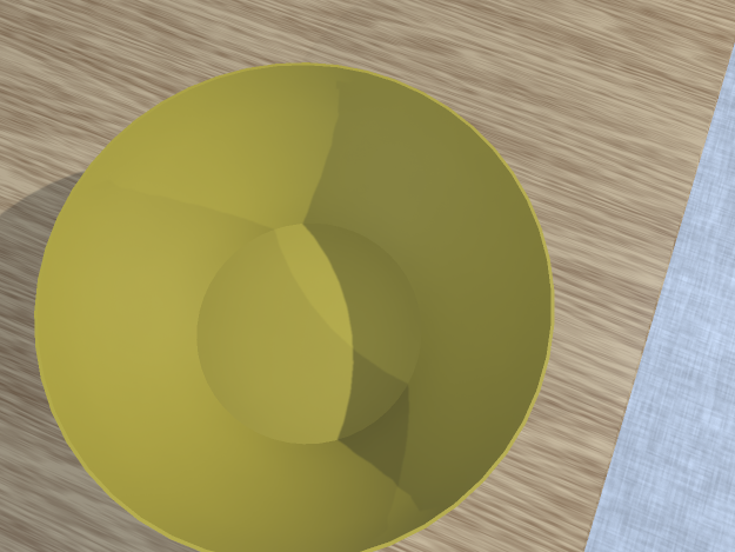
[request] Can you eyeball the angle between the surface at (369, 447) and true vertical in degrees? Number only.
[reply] 35
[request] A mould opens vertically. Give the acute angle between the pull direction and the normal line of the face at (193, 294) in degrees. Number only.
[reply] 54
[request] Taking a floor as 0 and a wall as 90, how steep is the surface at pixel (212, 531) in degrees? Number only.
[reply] 66
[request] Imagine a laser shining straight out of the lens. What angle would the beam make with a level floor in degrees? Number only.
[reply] 73
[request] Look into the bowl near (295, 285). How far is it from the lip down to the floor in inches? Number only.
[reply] 3.8
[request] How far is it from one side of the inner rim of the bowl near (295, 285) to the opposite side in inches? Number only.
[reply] 9.9
